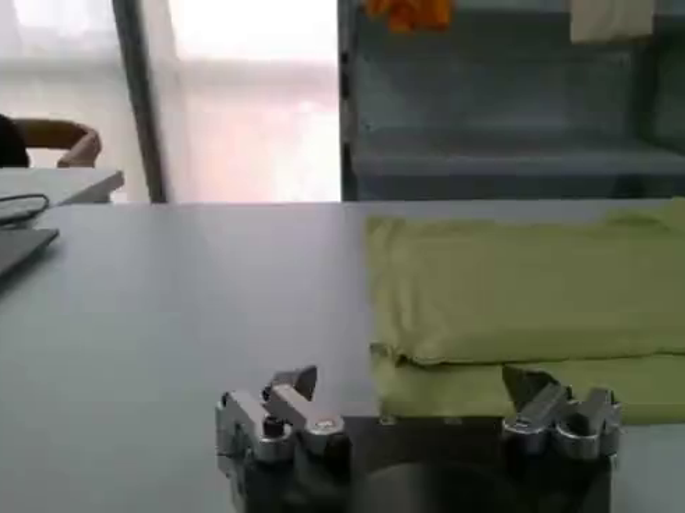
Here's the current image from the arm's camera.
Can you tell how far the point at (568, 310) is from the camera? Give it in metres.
0.3 meters
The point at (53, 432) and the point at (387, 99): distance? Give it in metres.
1.3 meters
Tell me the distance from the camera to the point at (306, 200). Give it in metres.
1.7 meters
